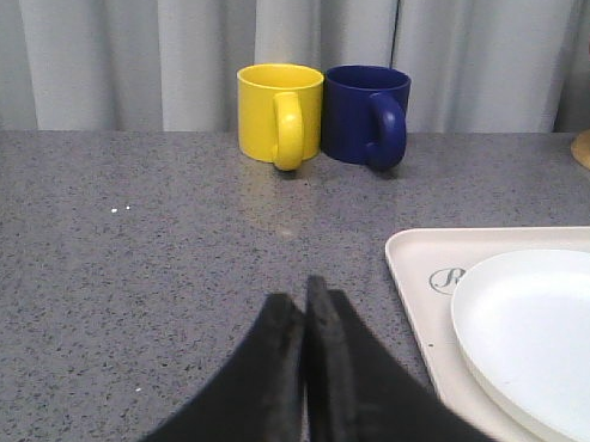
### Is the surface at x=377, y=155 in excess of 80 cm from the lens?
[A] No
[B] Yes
A

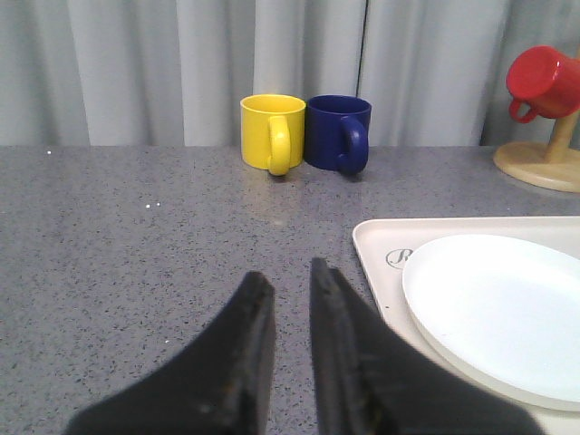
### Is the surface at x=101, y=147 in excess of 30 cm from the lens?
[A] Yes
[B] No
A

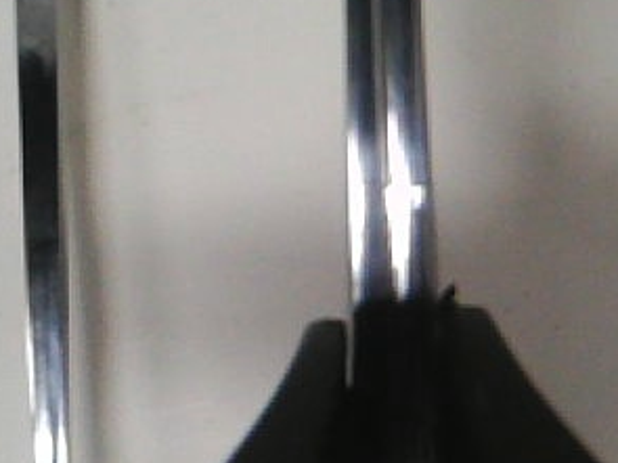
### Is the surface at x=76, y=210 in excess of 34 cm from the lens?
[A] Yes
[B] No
B

